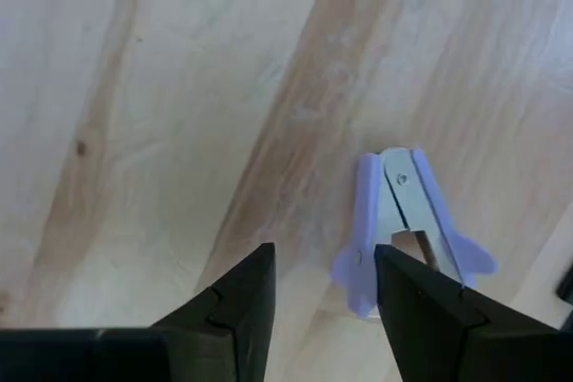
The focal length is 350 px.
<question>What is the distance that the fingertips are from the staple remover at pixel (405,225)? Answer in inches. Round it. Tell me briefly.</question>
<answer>Distance is 1 in.</answer>
